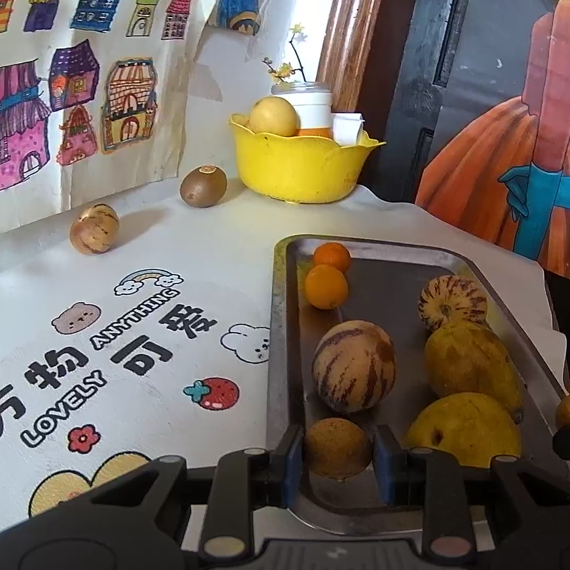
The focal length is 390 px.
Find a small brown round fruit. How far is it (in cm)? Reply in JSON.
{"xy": [205, 185], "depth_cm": 40.5}
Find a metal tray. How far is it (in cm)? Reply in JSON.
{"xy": [387, 275], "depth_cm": 36.2}
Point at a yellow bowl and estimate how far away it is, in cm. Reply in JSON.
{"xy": [303, 169], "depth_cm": 42.9}
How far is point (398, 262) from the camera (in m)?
0.387
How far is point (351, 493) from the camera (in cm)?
17.2
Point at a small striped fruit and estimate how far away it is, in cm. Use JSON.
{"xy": [352, 369], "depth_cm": 19.9}
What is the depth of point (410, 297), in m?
0.339
